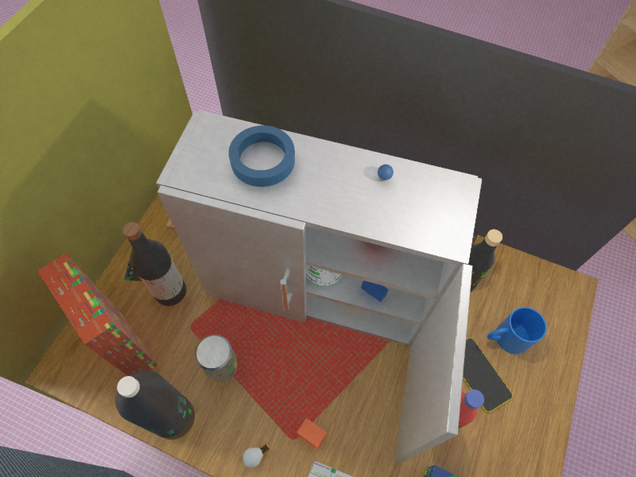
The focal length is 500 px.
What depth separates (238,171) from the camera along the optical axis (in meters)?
0.792

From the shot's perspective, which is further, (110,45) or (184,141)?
(110,45)

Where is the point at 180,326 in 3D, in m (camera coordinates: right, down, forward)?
(-0.315, 0.202, 1.155)

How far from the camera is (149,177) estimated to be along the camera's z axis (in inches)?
51.08

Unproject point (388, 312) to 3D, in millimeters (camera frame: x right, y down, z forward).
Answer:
(141, 149, 1011)

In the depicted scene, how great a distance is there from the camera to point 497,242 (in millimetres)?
1008

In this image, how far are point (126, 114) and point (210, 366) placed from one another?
22.88 inches

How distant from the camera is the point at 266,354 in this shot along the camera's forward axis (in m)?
1.125

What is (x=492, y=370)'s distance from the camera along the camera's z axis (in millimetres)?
1110

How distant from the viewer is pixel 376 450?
40.84 inches

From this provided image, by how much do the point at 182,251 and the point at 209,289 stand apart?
0.157 metres

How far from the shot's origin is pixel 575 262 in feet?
4.645

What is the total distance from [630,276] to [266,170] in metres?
2.094

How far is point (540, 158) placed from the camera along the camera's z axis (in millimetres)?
1153

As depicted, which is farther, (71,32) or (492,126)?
(492,126)

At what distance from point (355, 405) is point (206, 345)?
343 millimetres

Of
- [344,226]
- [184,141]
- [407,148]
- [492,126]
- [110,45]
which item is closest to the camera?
[344,226]

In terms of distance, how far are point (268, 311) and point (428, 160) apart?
0.570m

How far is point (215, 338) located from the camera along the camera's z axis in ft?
3.374

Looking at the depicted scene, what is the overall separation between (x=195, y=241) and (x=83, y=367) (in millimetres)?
441

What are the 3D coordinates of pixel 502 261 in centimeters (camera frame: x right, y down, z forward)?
(45.5, 5.8, 124.6)

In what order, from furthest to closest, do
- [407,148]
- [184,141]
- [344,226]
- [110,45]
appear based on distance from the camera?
1. [407,148]
2. [110,45]
3. [184,141]
4. [344,226]
